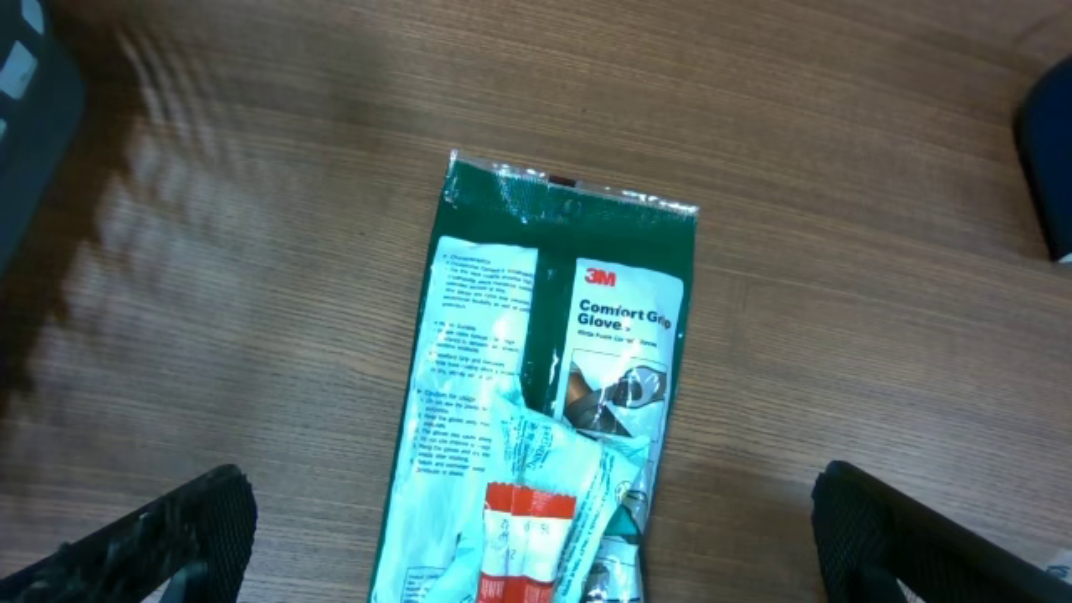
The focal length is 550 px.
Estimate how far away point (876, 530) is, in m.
0.08
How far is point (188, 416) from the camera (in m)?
0.25
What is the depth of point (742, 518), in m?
0.28
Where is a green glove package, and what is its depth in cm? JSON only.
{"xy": [553, 315], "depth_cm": 27.0}
